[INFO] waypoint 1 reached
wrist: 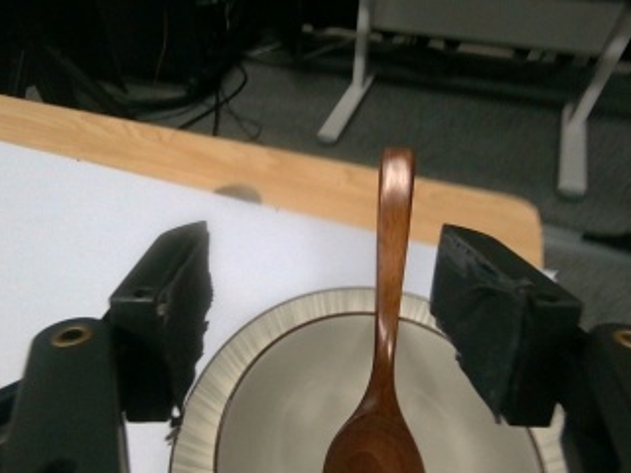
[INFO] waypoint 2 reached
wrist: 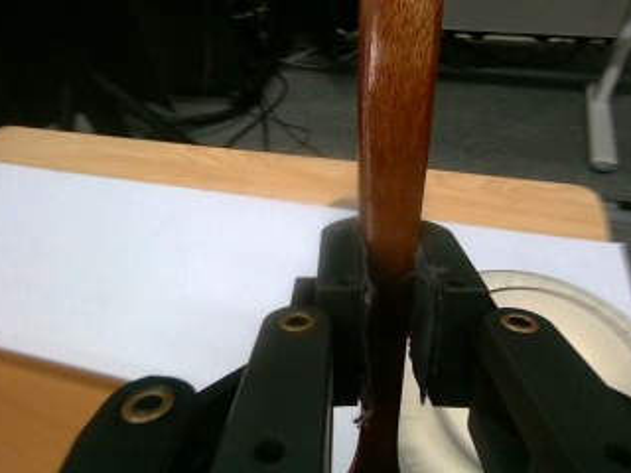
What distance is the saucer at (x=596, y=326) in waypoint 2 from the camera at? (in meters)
0.284 m
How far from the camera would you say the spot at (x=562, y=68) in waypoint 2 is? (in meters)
1.731 m
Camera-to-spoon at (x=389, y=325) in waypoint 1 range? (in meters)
0.186 m
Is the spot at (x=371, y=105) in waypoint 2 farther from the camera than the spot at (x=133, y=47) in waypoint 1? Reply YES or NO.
NO
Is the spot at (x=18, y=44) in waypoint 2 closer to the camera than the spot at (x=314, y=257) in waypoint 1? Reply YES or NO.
NO
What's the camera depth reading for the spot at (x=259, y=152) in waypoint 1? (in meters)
0.431 m
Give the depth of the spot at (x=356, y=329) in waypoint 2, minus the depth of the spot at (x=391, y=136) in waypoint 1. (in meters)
-1.429 m
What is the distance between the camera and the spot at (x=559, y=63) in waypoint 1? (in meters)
1.887 m
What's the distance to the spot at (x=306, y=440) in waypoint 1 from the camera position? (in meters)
0.188 m
